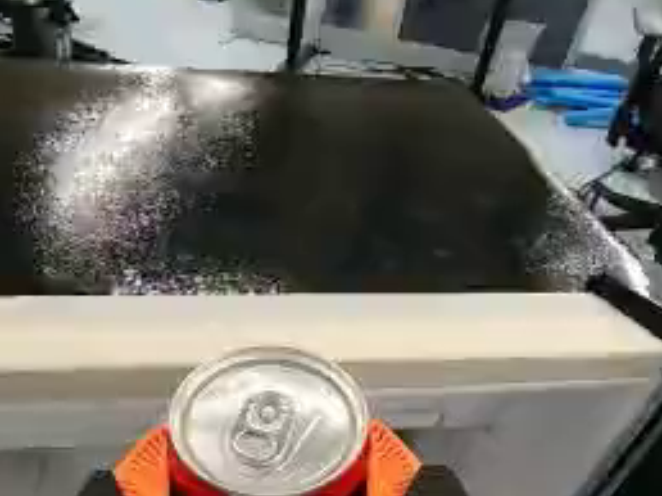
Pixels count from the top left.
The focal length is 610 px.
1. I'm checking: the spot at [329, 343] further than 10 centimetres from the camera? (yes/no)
yes
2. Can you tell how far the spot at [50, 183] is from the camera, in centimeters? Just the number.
37.2
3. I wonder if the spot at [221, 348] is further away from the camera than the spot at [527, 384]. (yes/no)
no
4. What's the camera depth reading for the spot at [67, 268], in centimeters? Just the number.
30.4
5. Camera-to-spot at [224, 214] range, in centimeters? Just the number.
37.4
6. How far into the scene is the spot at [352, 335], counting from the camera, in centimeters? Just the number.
29.6
